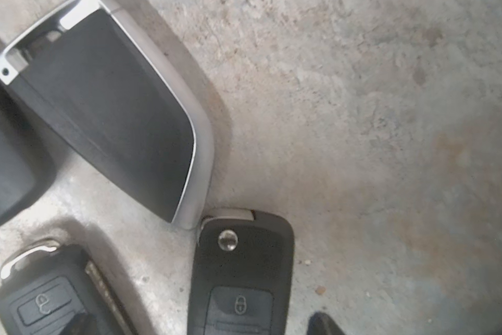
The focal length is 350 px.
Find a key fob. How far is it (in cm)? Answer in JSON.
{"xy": [242, 262], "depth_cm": 11.8}
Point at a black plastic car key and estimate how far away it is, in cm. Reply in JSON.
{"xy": [59, 286], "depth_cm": 11.8}
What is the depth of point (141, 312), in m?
0.137
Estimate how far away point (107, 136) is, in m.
0.113
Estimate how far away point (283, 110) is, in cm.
12.9
